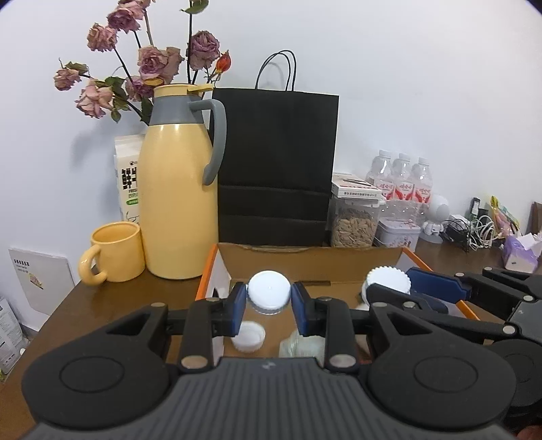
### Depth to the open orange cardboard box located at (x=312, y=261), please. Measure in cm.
40 cm.

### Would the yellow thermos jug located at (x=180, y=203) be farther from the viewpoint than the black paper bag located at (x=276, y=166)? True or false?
False.

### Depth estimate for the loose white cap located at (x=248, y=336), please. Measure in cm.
27 cm.

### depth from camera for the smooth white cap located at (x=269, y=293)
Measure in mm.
149 mm.

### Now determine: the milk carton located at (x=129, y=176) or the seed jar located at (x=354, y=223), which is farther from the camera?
The seed jar.

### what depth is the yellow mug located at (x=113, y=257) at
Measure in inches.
14 in.

